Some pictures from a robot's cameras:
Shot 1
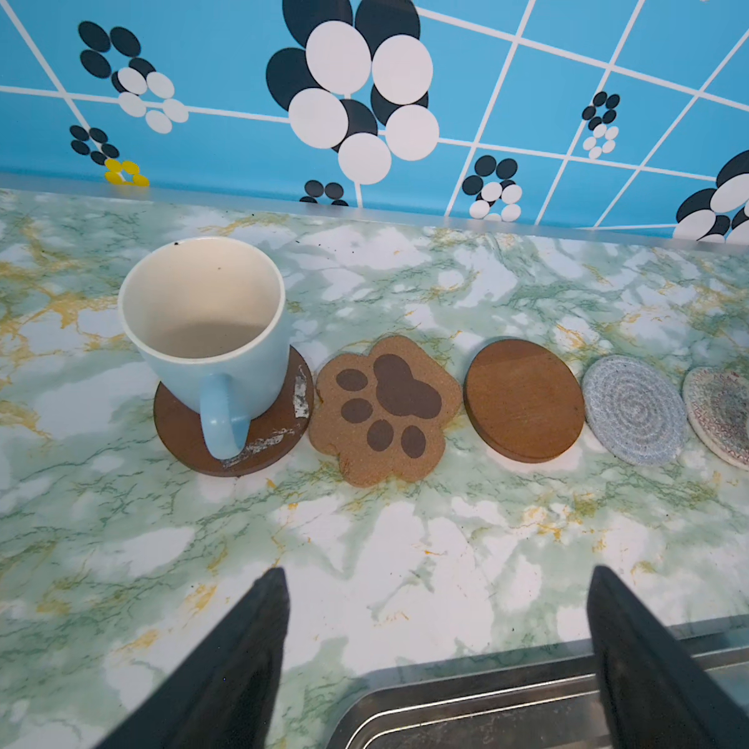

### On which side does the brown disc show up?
Right.

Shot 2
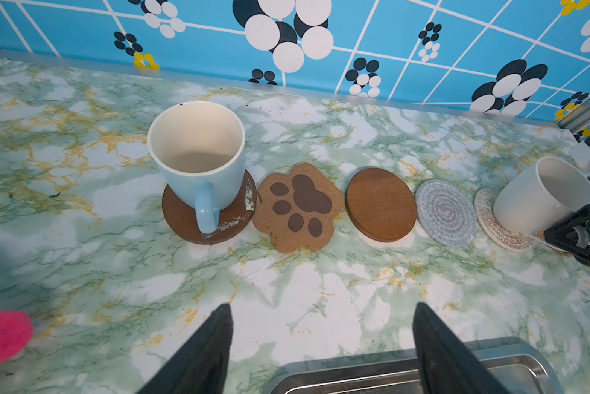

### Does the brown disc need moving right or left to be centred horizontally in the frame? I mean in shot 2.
Right.

